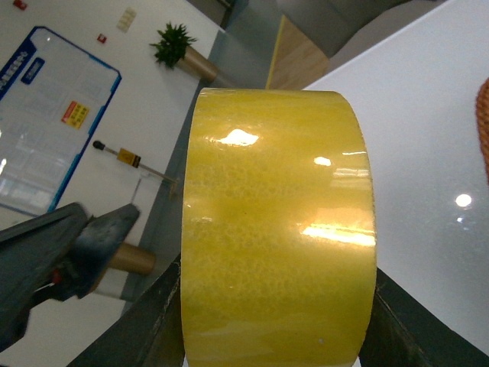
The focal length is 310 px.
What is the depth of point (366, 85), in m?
0.567
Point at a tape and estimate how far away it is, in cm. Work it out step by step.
Pixel: (278, 228)
Opposite edges: (182, 227), (374, 227)
Span in the image = 374 - 182 = 192 px
Real span: about 4.6 cm
Depth = focal length * real span / span in the image = 310 * 4.6 / 192 = 7.4 cm
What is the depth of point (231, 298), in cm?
7.1
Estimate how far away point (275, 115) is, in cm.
8.4
